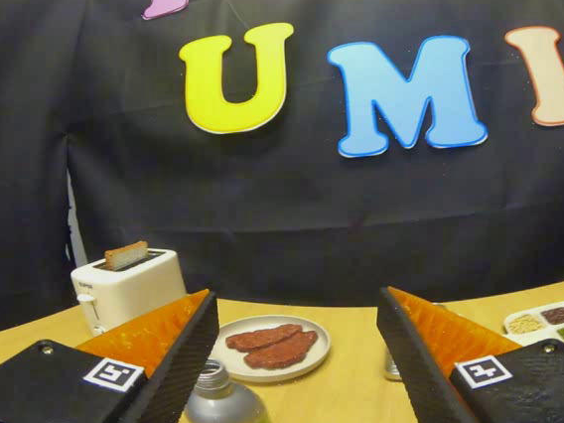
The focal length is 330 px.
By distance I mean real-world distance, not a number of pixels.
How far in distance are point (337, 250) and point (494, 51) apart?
63.8 centimetres

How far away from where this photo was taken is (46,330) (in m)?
0.481

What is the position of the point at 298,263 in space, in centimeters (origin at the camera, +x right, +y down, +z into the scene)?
(3.6, 13.5, 72.0)

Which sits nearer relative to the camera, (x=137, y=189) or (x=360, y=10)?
(x=360, y=10)

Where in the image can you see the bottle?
(234, 421)

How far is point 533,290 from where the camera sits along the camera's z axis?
49.6 centimetres

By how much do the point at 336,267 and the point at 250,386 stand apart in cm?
38.8

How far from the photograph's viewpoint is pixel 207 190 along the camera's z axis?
77.9 centimetres

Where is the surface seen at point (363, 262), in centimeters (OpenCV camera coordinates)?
(17.3, 12.9, 67.6)

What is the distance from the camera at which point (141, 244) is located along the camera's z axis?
0.583 metres

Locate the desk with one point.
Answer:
(344, 413)

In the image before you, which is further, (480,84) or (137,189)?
(137,189)

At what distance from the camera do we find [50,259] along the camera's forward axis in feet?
2.899

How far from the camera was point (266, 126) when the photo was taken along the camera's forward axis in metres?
0.716

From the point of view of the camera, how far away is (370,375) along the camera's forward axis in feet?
1.174

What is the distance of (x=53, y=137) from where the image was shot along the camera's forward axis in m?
0.897

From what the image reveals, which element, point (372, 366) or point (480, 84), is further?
point (480, 84)

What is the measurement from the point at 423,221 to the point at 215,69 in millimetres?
650

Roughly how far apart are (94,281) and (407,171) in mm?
623
